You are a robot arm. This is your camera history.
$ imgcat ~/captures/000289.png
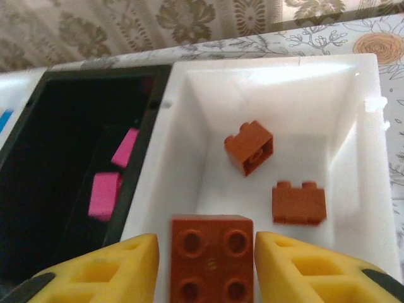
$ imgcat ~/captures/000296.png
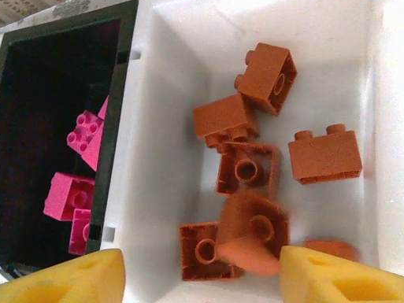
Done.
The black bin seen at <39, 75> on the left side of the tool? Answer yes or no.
yes
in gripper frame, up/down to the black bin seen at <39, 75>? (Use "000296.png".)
up: 0.9 inches
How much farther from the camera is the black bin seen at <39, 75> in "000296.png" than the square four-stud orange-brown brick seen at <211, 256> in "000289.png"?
5.8 inches
